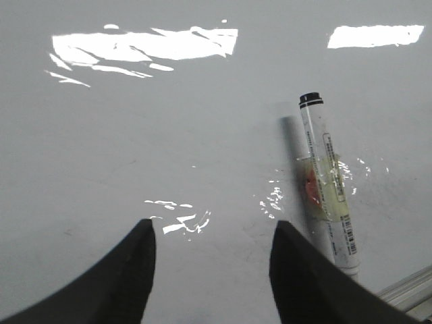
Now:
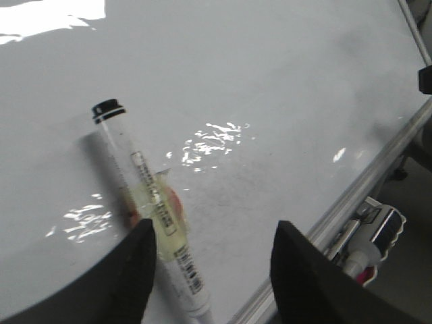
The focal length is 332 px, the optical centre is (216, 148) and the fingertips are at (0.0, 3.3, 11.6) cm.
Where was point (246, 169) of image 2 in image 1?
[393, 183]
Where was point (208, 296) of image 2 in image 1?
[358, 262]
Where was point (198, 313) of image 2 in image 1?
[349, 271]
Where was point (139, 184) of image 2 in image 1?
[324, 157]
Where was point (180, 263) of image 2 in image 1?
[343, 226]
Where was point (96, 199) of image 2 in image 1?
[283, 163]
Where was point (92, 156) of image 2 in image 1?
[286, 133]
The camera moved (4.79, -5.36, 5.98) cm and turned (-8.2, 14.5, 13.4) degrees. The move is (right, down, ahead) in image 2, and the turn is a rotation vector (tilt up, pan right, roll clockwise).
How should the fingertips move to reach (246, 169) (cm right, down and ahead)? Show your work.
Match in image 1: (393, 183)
Lens distortion: small
Corrected for the turn = (393, 183) rotated by (8.2, -14.5, -13.4) degrees = (295, 106)
Parallax in y = 106 - 169 = -63 px
Pixels from centre = 106 - 148 = -42 px
Depth = (focal length · move down - pixels from centre · move ahead) / parallax = (332 · (-5.36) - (-42) · 5.98) / (-63) = (-1779.52 - (-251.16)) / (-63) = -1528.36 / (-63) = 24.3 cm
Right of the camera = (x - centre x) · depth / focal length = (246 - 216) · 24.3 / 332 = 2.2 cm
Down from the camera = (y - centre y) · depth / focal length = (169 - 148) · 24.3 / 332 = 1.5 cm
From the fingertips = (right, down, depth) - fingertips = (2.2, 1.5, 24.3) - (0.0, 3.3, 11.6) = (2.2, -1.8, 12.7) cm
Is that point where the fingertips would close? no
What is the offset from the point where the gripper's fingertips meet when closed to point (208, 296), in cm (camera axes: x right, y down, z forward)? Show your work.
Match in image 1: (358, 262)
Lens distortion: small
Corrected for the turn = (358, 262) rotated by (8.2, -14.5, -13.4) degrees = (279, 182)
Parallax in y = 182 - 296 = -114 px
Pixels from centre = 182 - 148 = 34 px
Depth = (focal length · move down - pixels from centre · move ahead) / parallax = (332 · (-5.36) - 34 · 5.98) / (-114) = (-1779.52 - 203.32) / (-114) = -1982.84 / (-114) = 17.4 cm
Right of the camera = (x - centre x) · depth / focal length = (208 - 216) · 17.4 / 332 = -0.4 cm
Down from the camera = (y - centre y) · depth / focal length = (296 - 148) · 17.4 / 332 = 7.8 cm
From the fingertips = (right, down, depth) - fingertips = (-0.4, 7.8, 17.4) - (0.0, 3.3, 11.6) = (-0.4, 4.5, 5.8) cm
Is that point where the fingertips would close? no
